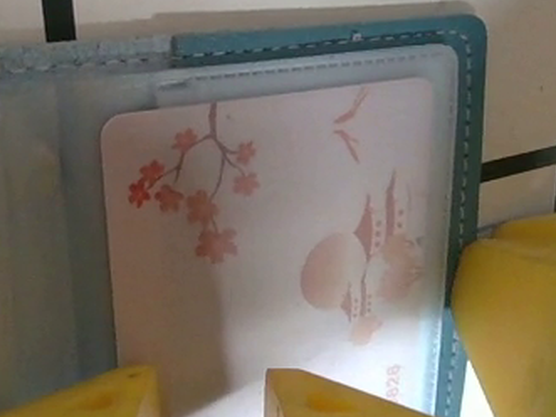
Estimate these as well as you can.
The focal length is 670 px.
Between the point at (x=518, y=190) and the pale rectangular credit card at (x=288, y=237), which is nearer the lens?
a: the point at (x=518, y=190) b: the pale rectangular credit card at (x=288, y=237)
b
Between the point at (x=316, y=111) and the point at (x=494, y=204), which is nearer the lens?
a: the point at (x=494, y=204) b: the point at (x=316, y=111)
b
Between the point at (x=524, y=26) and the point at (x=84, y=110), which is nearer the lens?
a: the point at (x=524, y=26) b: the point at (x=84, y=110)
b
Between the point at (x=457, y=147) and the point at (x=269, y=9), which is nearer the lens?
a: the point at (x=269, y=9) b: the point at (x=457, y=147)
a
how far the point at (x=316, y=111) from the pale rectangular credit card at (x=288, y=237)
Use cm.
2cm
